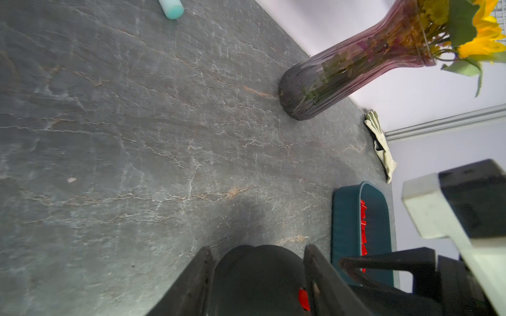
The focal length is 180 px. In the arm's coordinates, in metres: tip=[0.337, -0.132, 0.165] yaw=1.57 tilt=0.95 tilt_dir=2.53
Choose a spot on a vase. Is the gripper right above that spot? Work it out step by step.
Vase: at (390, 45)
Spot straight below the gripper: (175, 230)
Error right in the picture ≈ 0.186 m
Error up in the picture ≈ 0.209 m
Picture right, in the arm's axes = (cos(yaw), sin(yaw)) = (cos(1.57), sin(1.57)) = (0.001, 1.000)
Picture up, in the arm's axes = (-sin(yaw), cos(yaw)) = (-1.000, 0.001)
Move = error right × picture right + error up × picture up = 0.186 × (0.001, 1.000) + 0.209 × (-1.000, 0.001) = (-0.209, 0.186) m
New position = tip + move = (0.337, -0.132) + (-0.209, 0.186) = (0.128, 0.054) m
Distance to move = √((-0.209)² + 0.186²) = 0.280 m
Lined up (within 0.02 m)? 0.280 ≥ 0.02, so no
